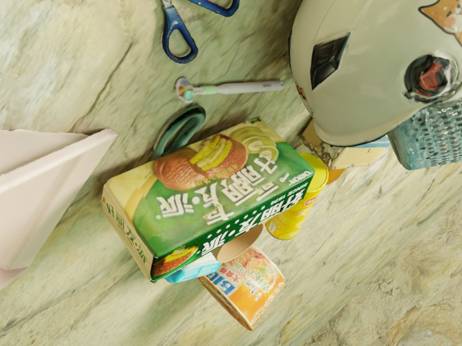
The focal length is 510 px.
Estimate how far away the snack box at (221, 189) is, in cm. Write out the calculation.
Edge pixels: (121, 239), (291, 146)
Physical size ≈ 23.4 cm
Size in the image = √((291 − 121)² + (239 − 146)²) = 194 px
Distance = focal length × physical size / size in the image = 510 × 23.4 / 194 = 61.5 cm
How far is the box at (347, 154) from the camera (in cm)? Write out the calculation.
Edge pixels: (302, 131), (388, 150)
Physical size ≈ 14.9 cm
Size in the image = √((388 − 302)² + (150 − 131)²) = 88 px
Distance = focal length × physical size / size in the image = 510 × 14.9 / 88 = 86.4 cm
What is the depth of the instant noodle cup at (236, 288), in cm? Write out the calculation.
Edge pixels: (200, 276), (252, 330)
Physical size ≈ 14.3 cm
Size in the image = √((252 − 200)² + (330 − 276)²) = 75 px
Distance = focal length × physical size / size in the image = 510 × 14.3 / 75 = 97.2 cm
